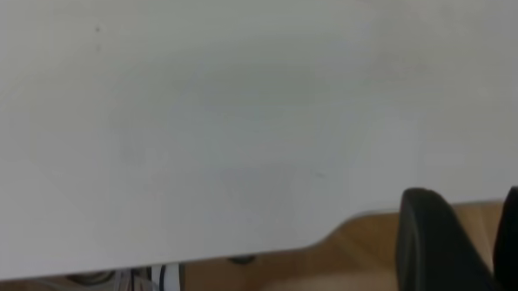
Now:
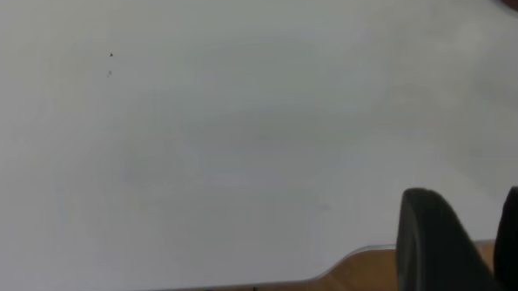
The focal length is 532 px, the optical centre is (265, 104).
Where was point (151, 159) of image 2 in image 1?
[144, 136]
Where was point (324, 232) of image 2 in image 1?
[320, 200]
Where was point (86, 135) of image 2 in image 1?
[78, 114]
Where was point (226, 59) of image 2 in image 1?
[214, 29]
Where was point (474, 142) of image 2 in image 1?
[466, 103]
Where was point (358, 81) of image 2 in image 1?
[348, 46]
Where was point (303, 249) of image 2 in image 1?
[300, 218]
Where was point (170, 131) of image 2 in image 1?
[162, 107]
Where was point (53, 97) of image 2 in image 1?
[41, 77]
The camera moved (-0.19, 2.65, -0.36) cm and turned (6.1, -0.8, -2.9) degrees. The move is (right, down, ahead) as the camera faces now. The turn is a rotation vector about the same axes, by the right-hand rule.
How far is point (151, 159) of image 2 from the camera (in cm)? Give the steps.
Match in image 1: (144, 136)
Lens distortion: small
Corrected for the turn = (144, 136) rotated by (-6.1, 0.8, 2.9) degrees = (148, 187)
Disparity in y = 187 − 159 = 28 px
Pixels from centre = 187 − 104 = 83 px
Depth = (focal length × move down − pixels from centre × move ahead) ÷ disparity = (532 × 2.65 − 83 × (-0.36)) ÷ 28 = (1409.8 − (-29.88)) ÷ 28 = 1439.68 ÷ 28 = 51.4 cm
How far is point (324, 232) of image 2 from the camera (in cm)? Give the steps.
Match in image 1: (320, 200)
Lens distortion: small
Corrected for the turn = (320, 200) rotated by (-6.1, 0.8, 2.9) degrees = (323, 263)
Disparity in y = 263 − 232 = 31 px
Pixels from centre = 263 − 104 = 159 px
Depth = (focal length × move down − pixels from centre × move ahead) ÷ disparity = (532 × 2.65 − 159 × (-0.36)) ÷ 31 = (1409.8 − (-57.24)) ÷ 31 = 1467.04 ÷ 31 = 47.3 cm
